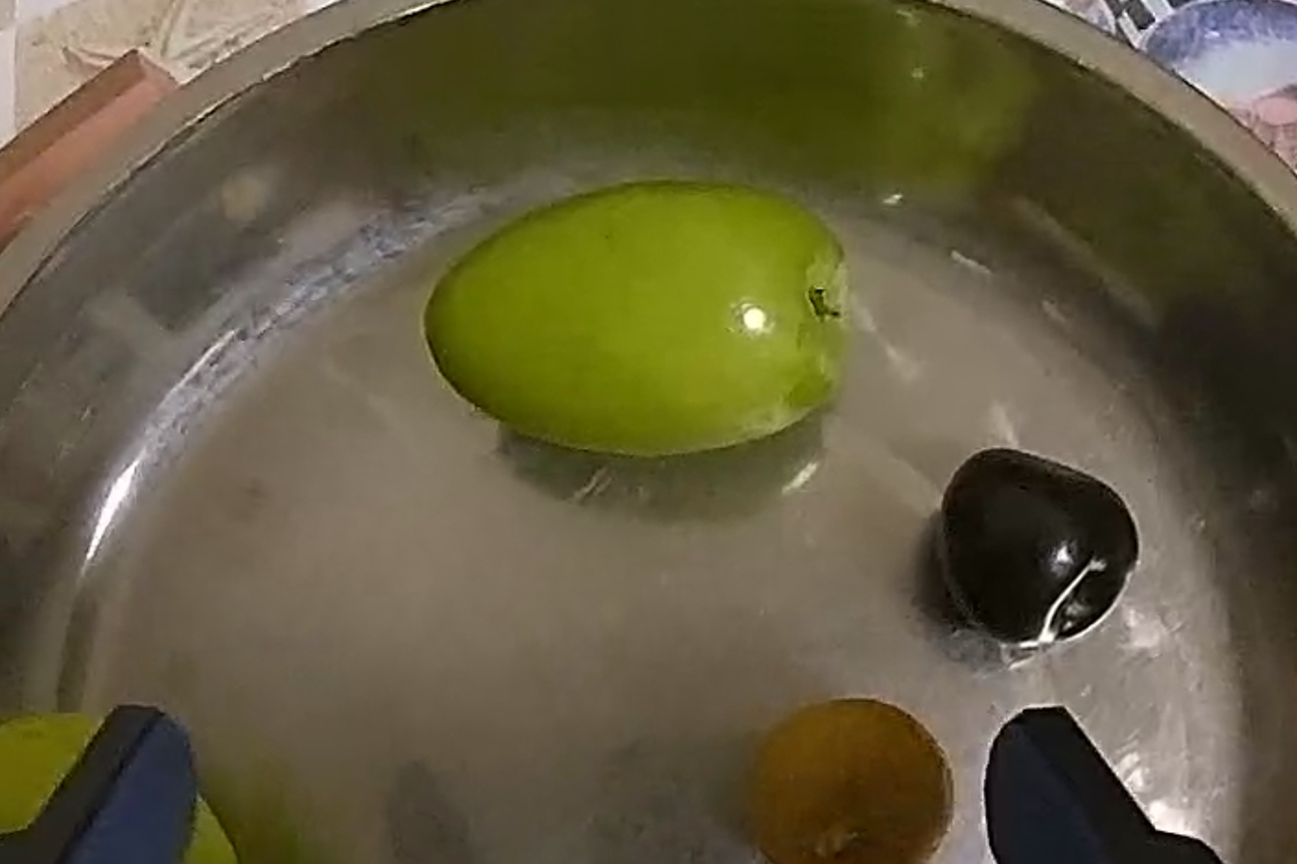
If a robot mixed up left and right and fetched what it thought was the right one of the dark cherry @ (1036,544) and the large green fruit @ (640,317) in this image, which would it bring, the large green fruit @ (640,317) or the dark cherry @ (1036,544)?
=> The large green fruit.
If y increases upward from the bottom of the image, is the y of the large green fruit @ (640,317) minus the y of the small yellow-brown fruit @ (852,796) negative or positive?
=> Positive.
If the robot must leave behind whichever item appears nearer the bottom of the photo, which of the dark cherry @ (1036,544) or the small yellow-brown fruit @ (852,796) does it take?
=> The dark cherry.
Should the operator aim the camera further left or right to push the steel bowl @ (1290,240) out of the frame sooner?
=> Left.
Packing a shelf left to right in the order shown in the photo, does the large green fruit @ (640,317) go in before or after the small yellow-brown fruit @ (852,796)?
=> Before.
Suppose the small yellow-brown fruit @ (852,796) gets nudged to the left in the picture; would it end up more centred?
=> Yes.
